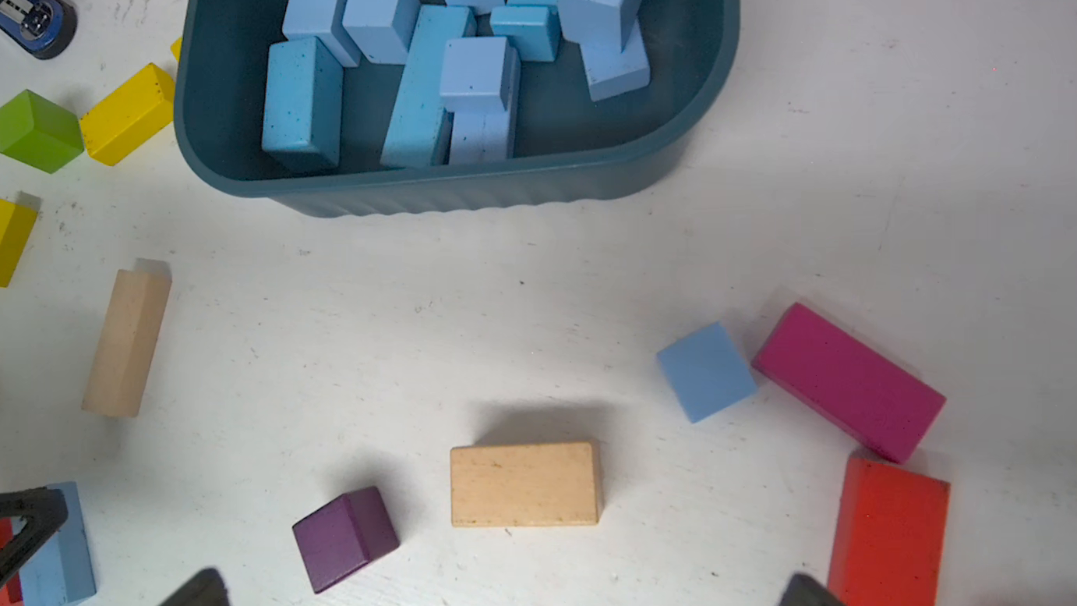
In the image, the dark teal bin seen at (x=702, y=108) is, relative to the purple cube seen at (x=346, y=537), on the right.
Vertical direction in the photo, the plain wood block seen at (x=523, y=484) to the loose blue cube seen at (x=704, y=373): up.
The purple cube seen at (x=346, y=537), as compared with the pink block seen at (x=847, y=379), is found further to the left in the image.
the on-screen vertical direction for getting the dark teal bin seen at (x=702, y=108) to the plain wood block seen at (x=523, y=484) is down
